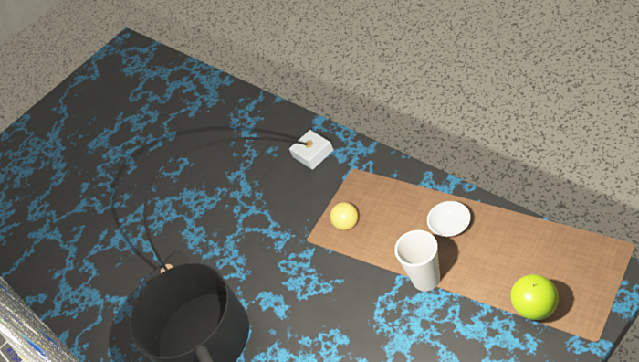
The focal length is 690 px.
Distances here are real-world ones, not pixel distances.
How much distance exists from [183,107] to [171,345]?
0.708 m

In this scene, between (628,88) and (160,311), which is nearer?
(160,311)

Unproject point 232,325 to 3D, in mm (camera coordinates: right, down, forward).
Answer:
(-161, 267, 1271)

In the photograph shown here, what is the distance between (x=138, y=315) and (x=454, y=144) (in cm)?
139.5

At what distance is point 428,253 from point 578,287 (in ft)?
0.862

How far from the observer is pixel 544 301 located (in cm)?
114.1

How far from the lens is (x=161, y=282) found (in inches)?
53.39

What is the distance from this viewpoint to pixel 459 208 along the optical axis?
136.2cm

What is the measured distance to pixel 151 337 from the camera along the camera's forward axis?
1356 millimetres

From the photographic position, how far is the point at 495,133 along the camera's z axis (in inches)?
93.25

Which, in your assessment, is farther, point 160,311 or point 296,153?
point 296,153

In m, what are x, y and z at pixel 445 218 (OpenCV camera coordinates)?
(0.248, 0.073, 1.371)

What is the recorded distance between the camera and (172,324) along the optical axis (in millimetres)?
1401

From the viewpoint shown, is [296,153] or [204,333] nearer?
[204,333]

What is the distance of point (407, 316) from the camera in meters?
1.264

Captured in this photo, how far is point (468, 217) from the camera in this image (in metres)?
1.334

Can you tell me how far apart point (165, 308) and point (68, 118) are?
32.48 inches
